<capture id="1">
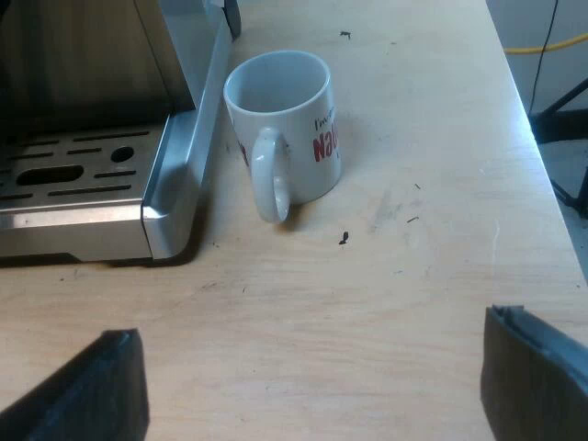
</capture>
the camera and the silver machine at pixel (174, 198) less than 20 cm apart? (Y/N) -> N
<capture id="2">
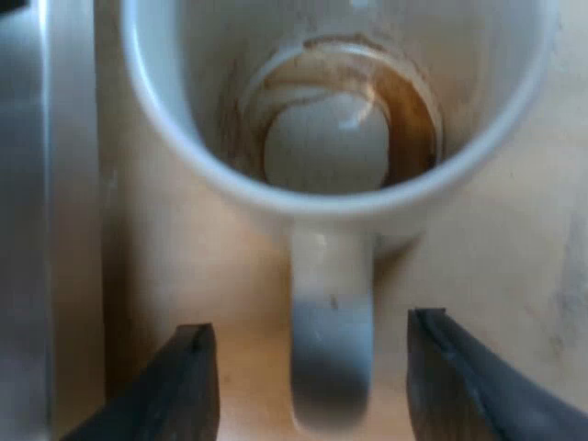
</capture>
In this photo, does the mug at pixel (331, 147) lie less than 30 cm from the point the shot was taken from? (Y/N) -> Y
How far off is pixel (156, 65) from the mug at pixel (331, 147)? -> approximately 9.7 cm
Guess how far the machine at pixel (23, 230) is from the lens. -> approximately 14.4 cm
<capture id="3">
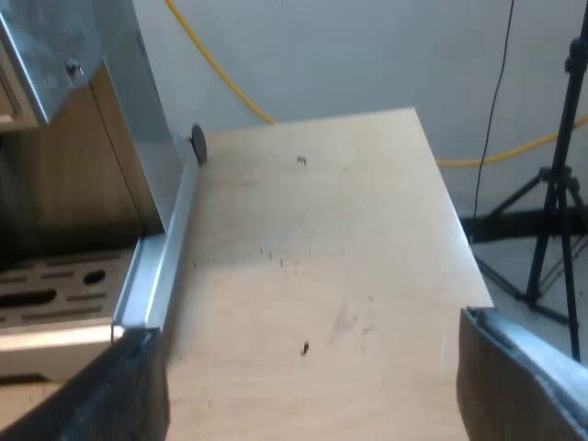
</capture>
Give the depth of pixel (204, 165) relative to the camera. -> approximately 71.1 cm
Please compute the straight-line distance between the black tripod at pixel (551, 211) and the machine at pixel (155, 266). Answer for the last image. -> approximately 100.1 cm
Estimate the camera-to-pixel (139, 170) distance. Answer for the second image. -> approximately 20.0 cm
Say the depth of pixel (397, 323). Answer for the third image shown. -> approximately 47.7 cm
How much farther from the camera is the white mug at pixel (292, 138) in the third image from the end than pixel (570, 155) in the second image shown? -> 21.9 cm
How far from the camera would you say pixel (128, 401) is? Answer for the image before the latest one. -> approximately 8.4 cm
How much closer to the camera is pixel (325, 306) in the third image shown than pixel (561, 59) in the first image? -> 67.8 cm
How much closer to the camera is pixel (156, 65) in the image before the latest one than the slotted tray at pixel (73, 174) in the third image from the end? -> 33.9 cm
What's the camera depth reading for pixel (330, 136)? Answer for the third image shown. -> approximately 73.2 cm
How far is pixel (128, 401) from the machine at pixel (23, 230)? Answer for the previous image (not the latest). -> approximately 7.9 cm
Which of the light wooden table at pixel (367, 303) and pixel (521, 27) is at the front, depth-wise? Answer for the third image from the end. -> the light wooden table at pixel (367, 303)
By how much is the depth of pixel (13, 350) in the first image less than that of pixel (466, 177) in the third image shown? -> 91.8 cm
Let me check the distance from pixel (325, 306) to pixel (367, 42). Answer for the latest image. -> approximately 76.6 cm
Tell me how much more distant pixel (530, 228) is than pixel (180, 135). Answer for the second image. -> approximately 8.8 cm
